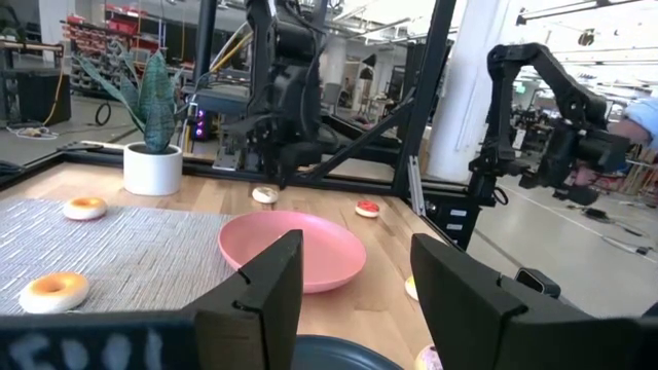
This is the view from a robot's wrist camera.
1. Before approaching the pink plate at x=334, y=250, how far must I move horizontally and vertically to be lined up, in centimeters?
Approximately 0.8 cm to the left and 17.4 cm down.
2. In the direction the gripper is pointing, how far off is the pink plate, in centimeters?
About 29.5 cm, forward only.
